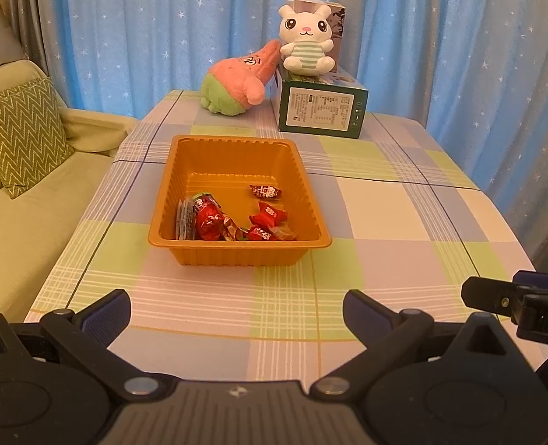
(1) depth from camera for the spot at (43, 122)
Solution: 989 millimeters
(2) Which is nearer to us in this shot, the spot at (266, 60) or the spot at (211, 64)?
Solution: The spot at (266, 60)
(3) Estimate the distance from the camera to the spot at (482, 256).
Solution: 497 millimeters
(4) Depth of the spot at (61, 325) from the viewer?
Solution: 76 millimeters
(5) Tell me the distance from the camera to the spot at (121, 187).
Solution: 512 millimeters
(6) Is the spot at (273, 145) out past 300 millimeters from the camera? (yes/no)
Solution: Yes
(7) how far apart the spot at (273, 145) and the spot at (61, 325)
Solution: 519 millimeters
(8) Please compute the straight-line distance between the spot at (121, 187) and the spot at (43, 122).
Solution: 846 millimeters
